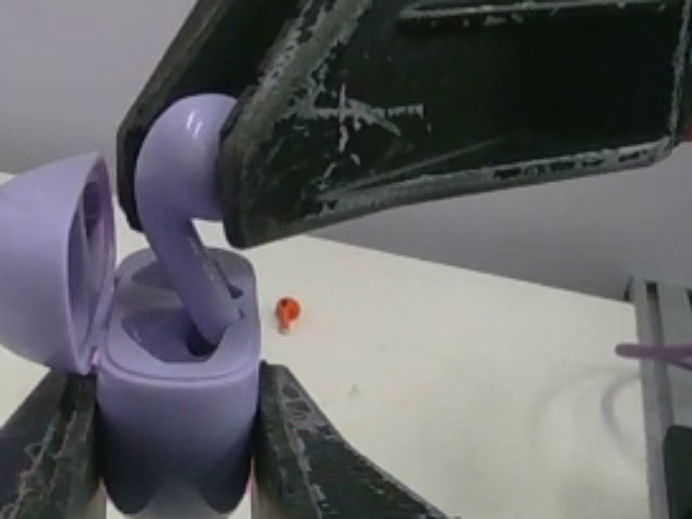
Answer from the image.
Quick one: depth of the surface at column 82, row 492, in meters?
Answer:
Approximately 0.107 meters
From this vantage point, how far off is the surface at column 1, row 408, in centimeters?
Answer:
Approximately 53.7 centimeters
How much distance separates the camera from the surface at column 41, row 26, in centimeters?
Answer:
Approximately 81.7 centimeters
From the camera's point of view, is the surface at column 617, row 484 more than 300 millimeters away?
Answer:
Yes
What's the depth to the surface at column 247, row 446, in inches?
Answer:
Approximately 4.9 inches
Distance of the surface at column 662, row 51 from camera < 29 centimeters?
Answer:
Yes
